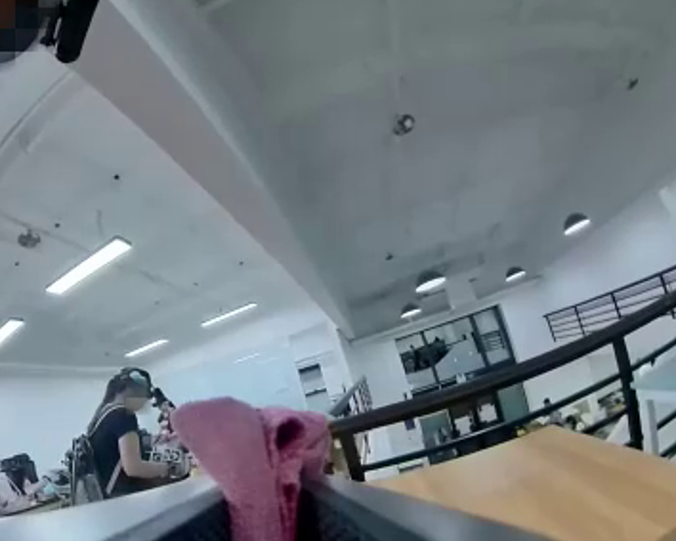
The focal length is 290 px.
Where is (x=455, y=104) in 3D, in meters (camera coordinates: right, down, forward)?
(1.250, -1.733, 2.908)

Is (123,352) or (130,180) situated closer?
(130,180)

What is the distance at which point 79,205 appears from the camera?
2.325 metres

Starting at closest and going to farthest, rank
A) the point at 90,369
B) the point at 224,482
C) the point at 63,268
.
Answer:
the point at 224,482 → the point at 63,268 → the point at 90,369

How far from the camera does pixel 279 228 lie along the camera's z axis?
5.955 feet

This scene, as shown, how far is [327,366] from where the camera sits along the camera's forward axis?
5.410 metres

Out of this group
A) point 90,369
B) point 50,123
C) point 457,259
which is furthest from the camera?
point 457,259

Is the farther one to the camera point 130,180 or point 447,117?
point 447,117

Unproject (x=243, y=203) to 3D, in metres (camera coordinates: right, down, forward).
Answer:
(-0.479, -0.363, 1.464)

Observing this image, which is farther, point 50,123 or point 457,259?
point 457,259

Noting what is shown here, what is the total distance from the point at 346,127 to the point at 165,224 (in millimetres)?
2418

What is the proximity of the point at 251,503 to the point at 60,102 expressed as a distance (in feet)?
9.183

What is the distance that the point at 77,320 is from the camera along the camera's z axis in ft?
12.769

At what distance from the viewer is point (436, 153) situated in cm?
353.7

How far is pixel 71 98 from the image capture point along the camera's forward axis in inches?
59.28

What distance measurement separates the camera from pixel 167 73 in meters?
0.734

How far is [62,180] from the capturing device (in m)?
1.991

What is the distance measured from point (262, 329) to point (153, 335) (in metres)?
2.371

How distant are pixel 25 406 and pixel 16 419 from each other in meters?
0.316

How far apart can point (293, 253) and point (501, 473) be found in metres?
1.836

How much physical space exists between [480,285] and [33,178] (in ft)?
25.285

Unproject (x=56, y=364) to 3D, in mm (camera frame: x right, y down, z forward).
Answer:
(-5272, 1545, 3594)

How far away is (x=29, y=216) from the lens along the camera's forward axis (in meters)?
2.015
